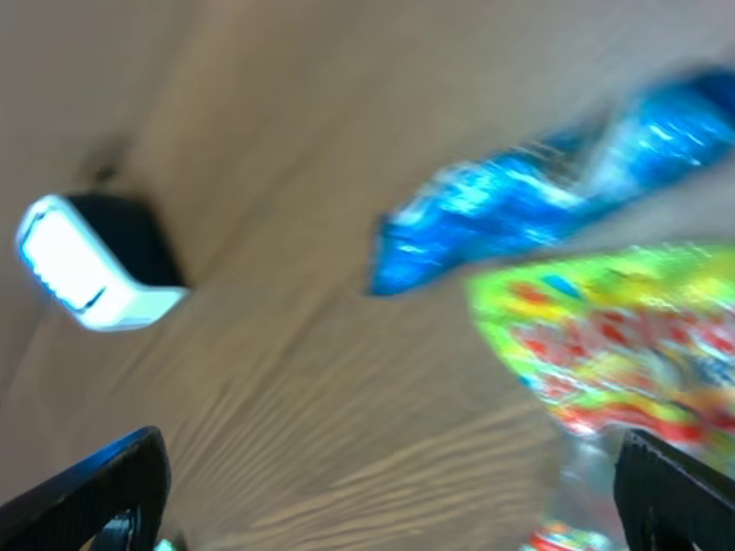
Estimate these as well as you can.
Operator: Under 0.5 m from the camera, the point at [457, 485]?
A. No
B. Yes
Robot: B. Yes
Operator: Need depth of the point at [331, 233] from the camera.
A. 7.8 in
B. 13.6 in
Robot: B. 13.6 in
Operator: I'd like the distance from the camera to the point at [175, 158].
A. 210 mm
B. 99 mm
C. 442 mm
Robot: C. 442 mm
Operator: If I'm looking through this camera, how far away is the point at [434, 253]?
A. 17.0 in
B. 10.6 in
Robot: B. 10.6 in
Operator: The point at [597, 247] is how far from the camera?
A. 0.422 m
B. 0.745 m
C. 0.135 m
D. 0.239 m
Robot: D. 0.239 m
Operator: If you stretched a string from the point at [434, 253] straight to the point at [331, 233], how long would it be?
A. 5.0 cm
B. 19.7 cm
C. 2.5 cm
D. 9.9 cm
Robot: D. 9.9 cm
